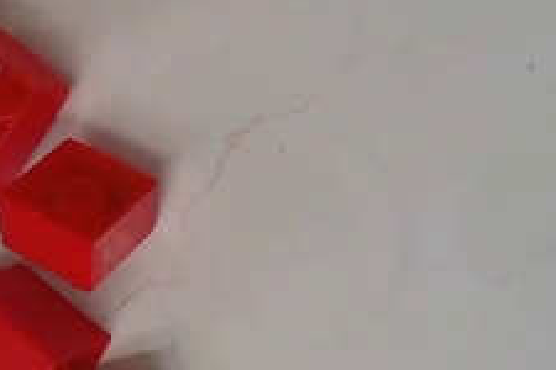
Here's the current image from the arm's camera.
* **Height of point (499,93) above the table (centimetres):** 0.0
